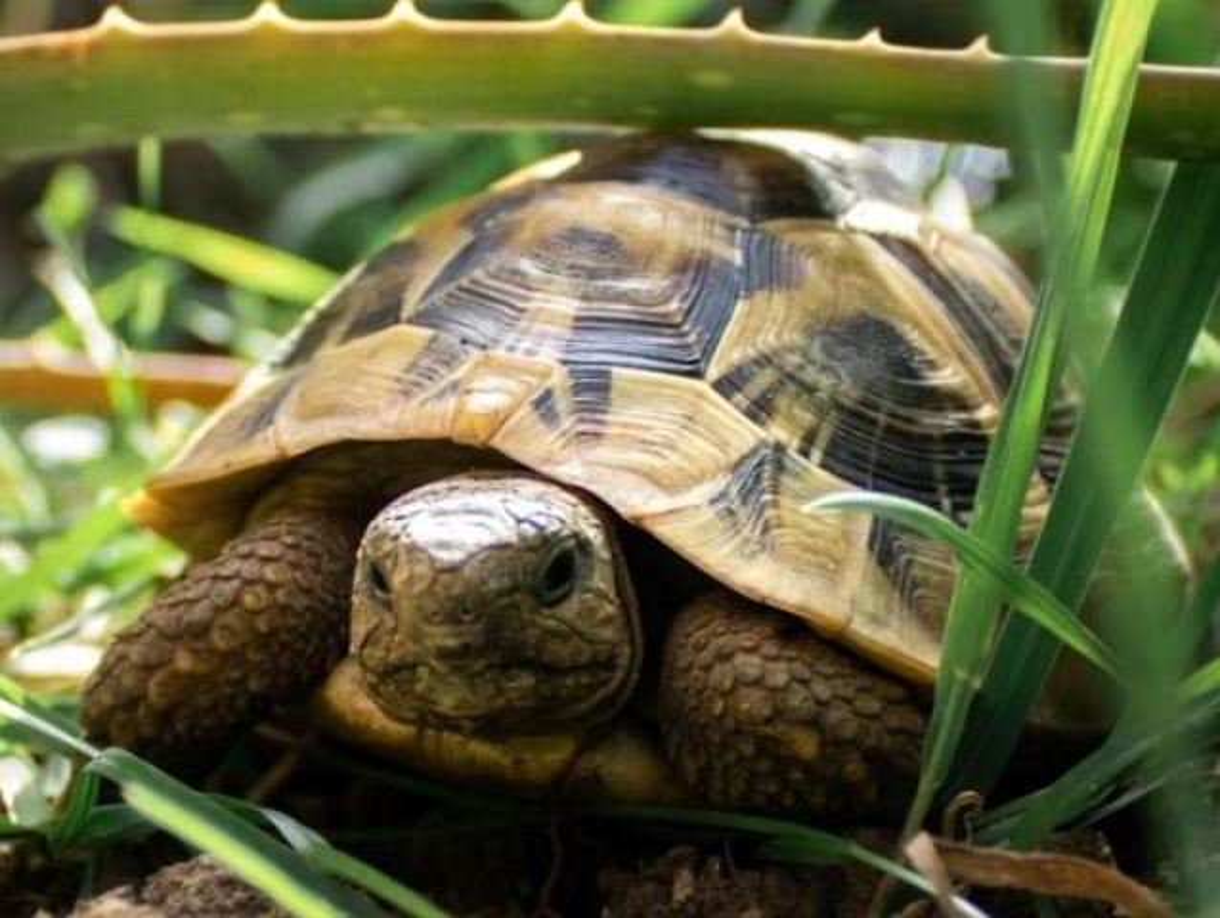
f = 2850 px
<question>how far away is the tortoise shell from the camera in this shot
In mm, please.</question>
<answer>I'd estimate 389 mm.</answer>
